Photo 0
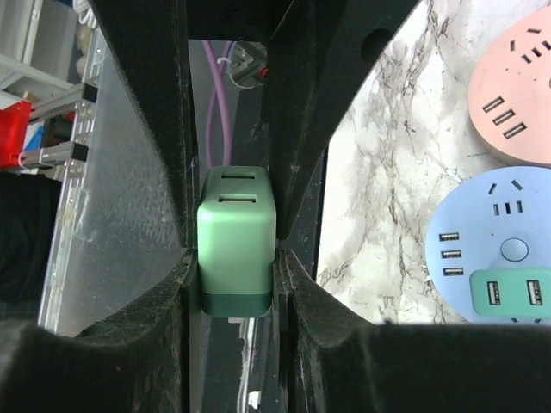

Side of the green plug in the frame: right.
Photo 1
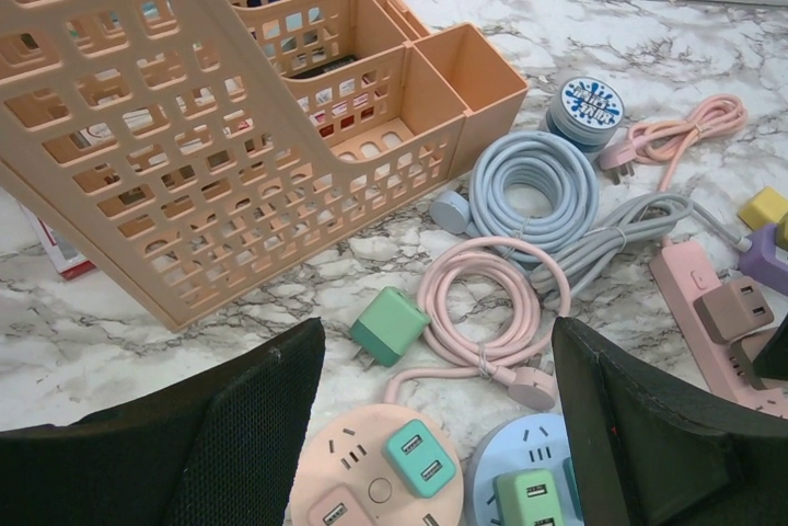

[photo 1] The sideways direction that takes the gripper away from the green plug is left.
